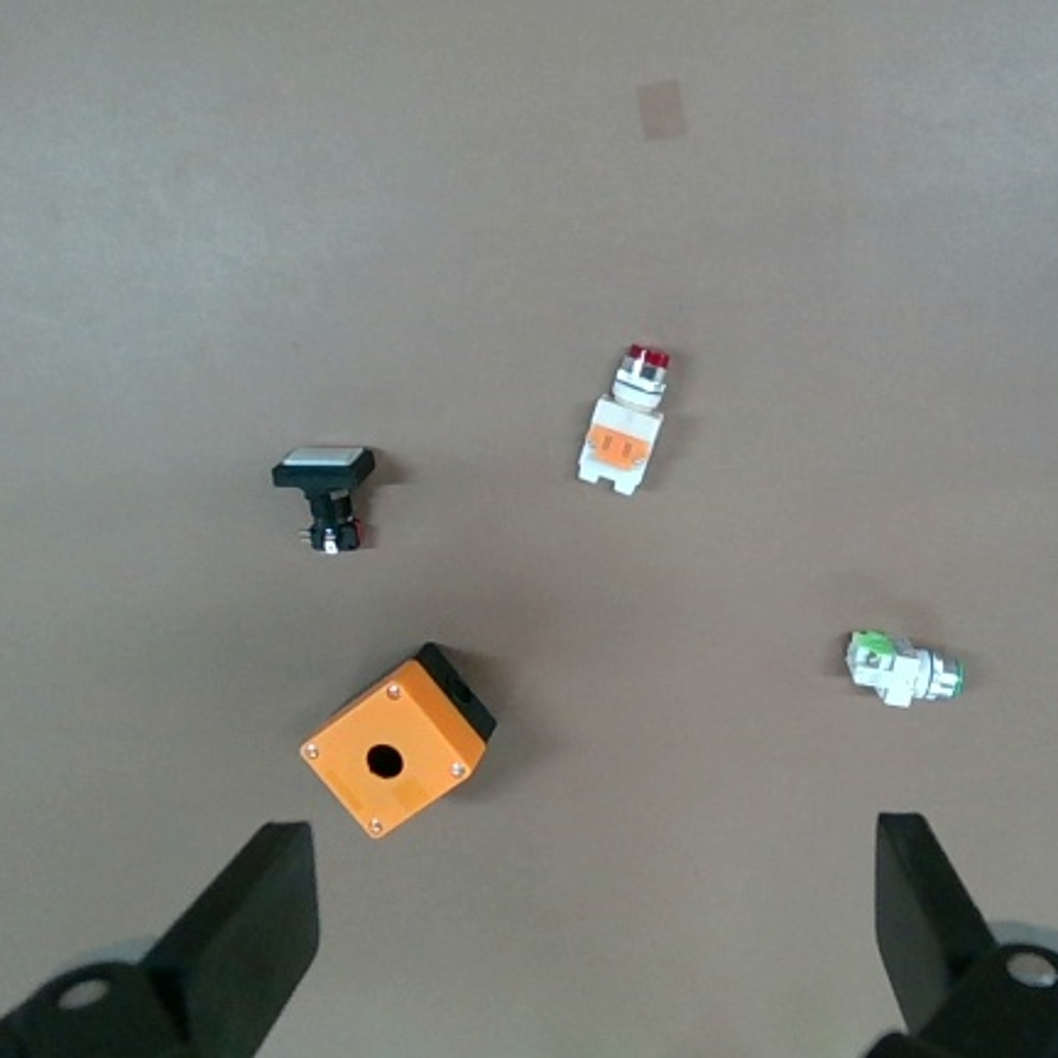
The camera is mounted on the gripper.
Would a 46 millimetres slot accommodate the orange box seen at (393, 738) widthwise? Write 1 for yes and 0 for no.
0
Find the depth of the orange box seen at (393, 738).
0.538 metres
